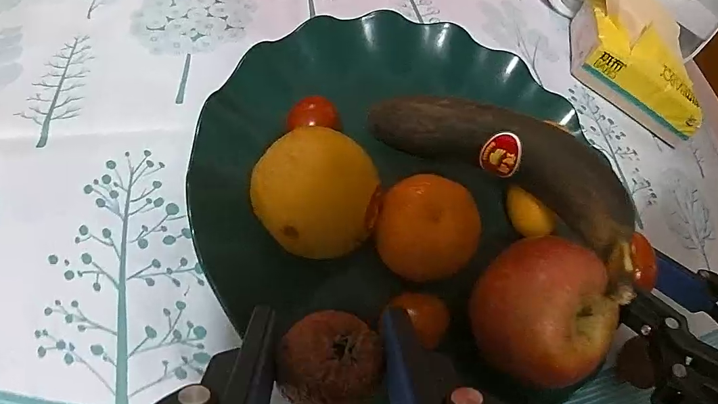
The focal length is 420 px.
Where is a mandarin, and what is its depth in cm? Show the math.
Pixel: (428, 227)
Opposite edges: (413, 282), (442, 176)
Span in the image = sqrt((442 - 413)^2 + (282 - 176)^2) = 110 px
Physical span ≈ 4.5 cm
Distance = focal length * physical span / span in the image = 420 * 4.5 / 110 = 17.2 cm
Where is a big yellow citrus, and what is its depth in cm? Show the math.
Pixel: (313, 193)
Opposite edges: (298, 256), (326, 127)
Span in the image = sqrt((326 - 298)^2 + (256 - 127)^2) = 132 px
Physical span ≈ 5.1 cm
Distance = focal length * physical span / span in the image = 420 * 5.1 / 132 = 16.2 cm
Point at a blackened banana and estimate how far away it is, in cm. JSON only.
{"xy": [496, 155], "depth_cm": 17.6}
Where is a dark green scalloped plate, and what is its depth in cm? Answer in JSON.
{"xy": [394, 40], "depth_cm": 24.3}
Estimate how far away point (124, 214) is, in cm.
18.4
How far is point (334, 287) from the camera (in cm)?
17.9
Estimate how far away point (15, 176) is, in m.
0.181
